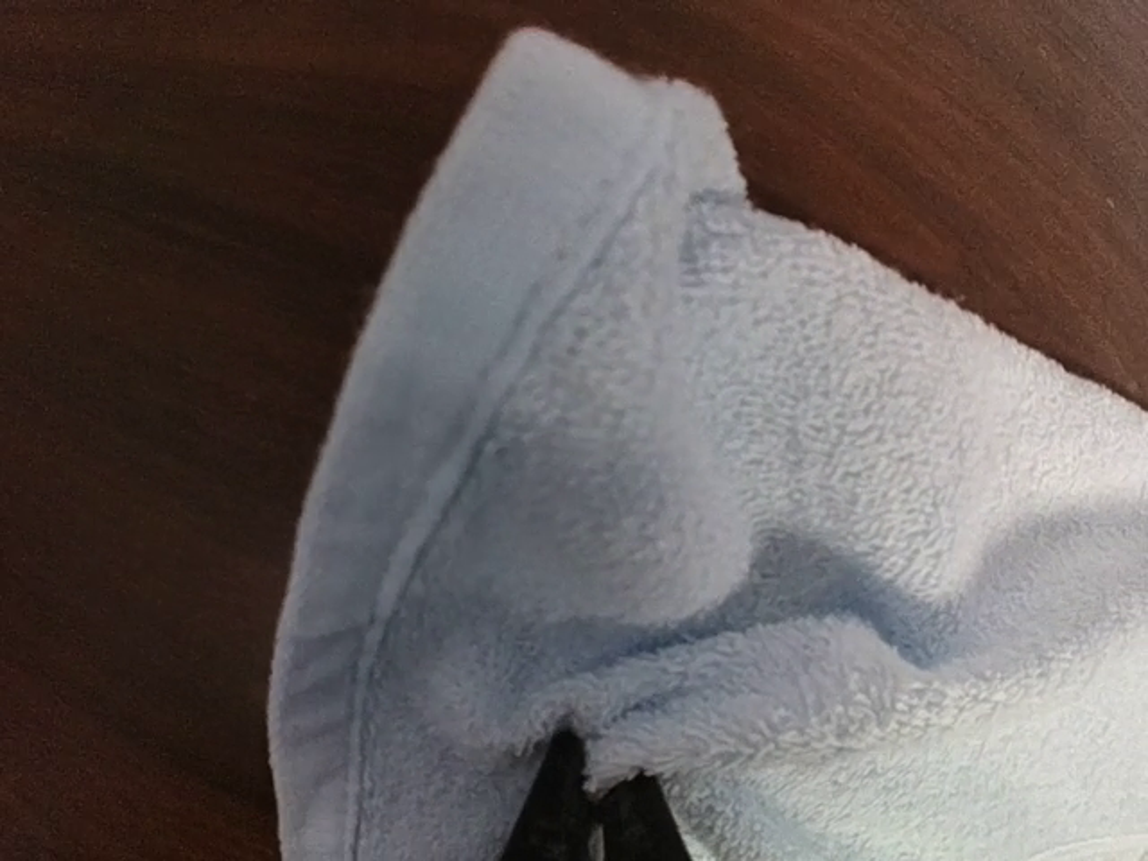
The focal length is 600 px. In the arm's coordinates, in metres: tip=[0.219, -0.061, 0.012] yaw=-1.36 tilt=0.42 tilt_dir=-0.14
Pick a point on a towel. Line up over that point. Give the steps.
Towel: pixel (678, 488)
Where the gripper would land: (591, 749)
Offset right in the picture ≈ 0.013 m
Offset up in the picture ≈ 0.046 m
Picture right, in the arm's axes = (cos(yaw), sin(yaw)) = (cos(-1.36), sin(-1.36)) = (0.209, -0.978)
Picture up, in the arm's axes = (-sin(yaw), cos(yaw)) = (0.978, 0.209)
Move = offset right × picture right + offset up × picture up = 0.013 × (0.209, -0.978) + 0.046 × (0.978, 0.209) = (0.048, -0.003) m
Goal = tip + move = (0.219, -0.061) + (0.048, -0.003) = (0.267, -0.064) m
Length of the move = √(0.048² + (-0.003)²) = 0.048 m
Lined up already (within 0.02 m)? 0.048 ≥ 0.02, so no
